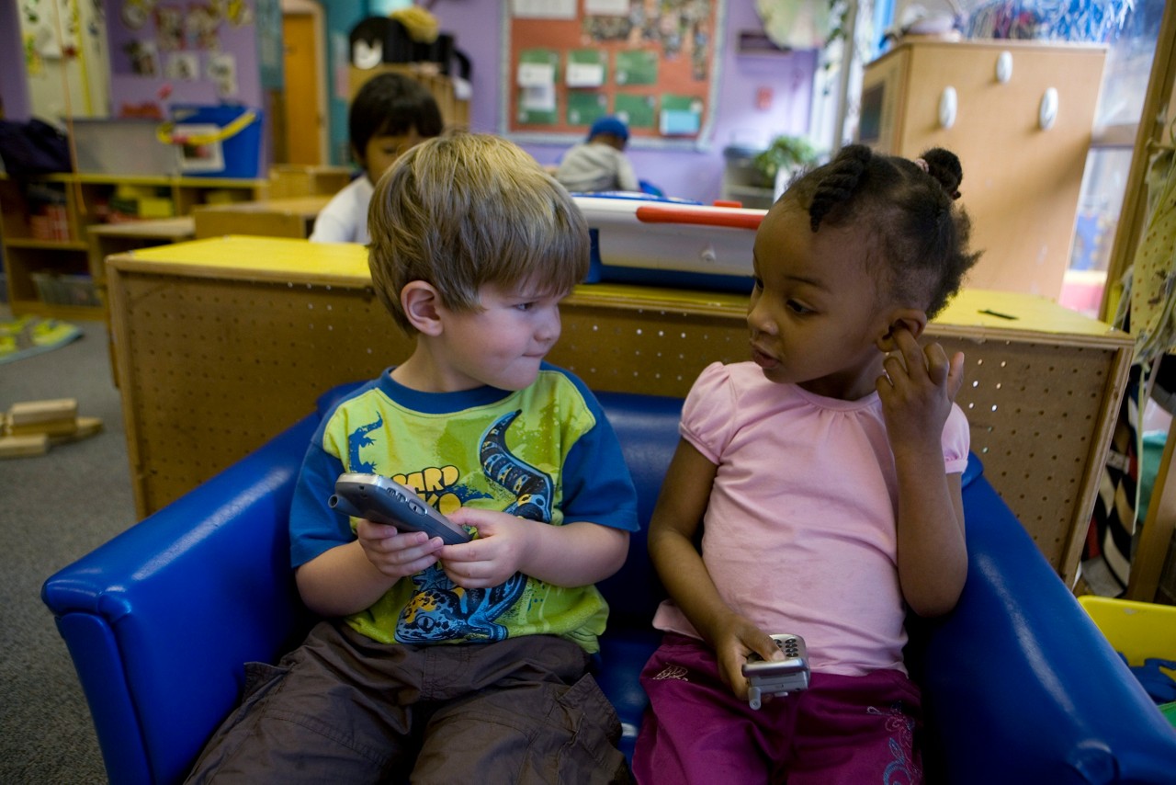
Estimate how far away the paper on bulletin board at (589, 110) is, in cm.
632.8
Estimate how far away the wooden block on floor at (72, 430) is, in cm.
282.4
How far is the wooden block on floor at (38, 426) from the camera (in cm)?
272.1
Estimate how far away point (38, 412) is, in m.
2.71
